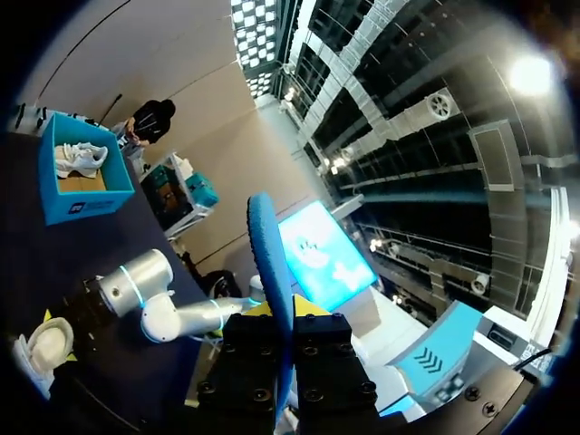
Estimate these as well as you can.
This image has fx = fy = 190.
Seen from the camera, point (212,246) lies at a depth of 219 cm.
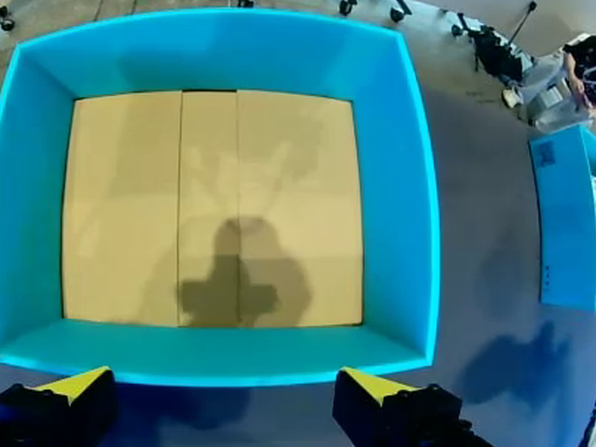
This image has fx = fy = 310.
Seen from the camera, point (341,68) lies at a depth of 31 cm.
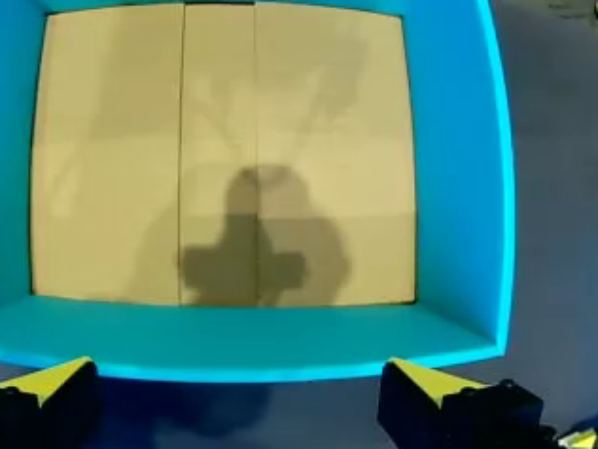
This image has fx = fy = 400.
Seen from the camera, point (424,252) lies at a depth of 34 cm.
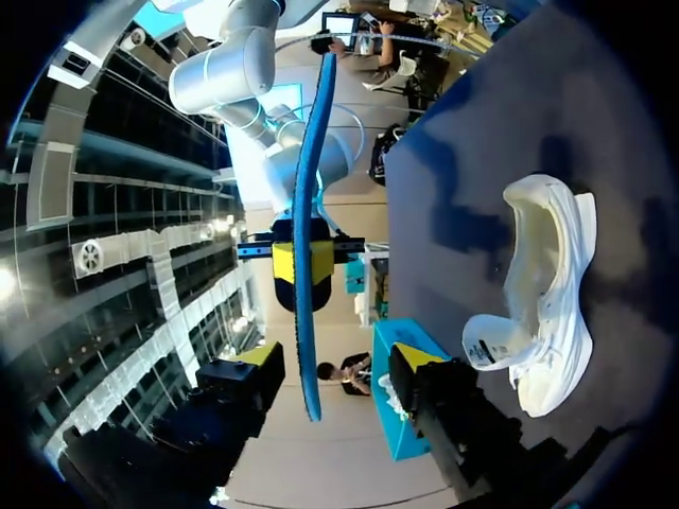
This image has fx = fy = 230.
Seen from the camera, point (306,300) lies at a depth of 11 cm.
